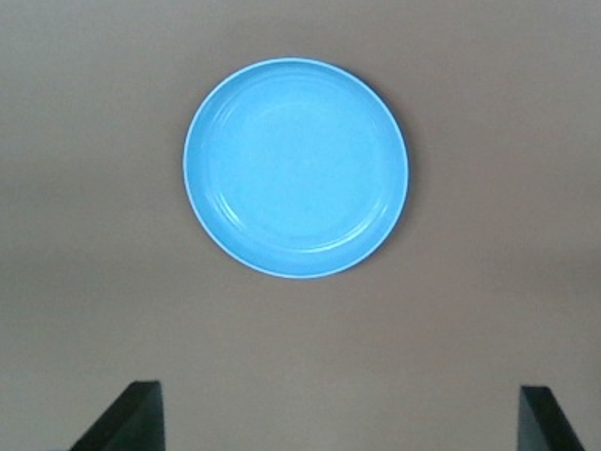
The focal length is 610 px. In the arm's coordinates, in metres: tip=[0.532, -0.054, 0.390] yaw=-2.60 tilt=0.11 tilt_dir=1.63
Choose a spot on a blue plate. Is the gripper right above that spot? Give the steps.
Blue plate: pixel (297, 170)
Spot straight below the gripper: (391, 157)
Offset right in the image ≈ -0.086 m
Offset up in the image ≈ -0.013 m
Image right, in the arm's axes = (cos(yaw), sin(yaw)) = (cos(-2.60), sin(-2.60)) = (-0.857, -0.516)
Image up, in the arm's axes = (-sin(yaw), cos(yaw)) = (0.516, -0.857)
Move = offset right × image right + offset up × image up = -0.086 × (-0.857, -0.516) + (-0.013) × (0.516, -0.857) = (0.067, 0.056) m
Goal = tip + move = (0.532, -0.054) + (0.067, 0.056) = (0.599, 0.002) m
Length of the move = √(0.067² + 0.056²) = 0.087 m
Lined up (within 0.02 m)? 0.087 ≥ 0.02, so no
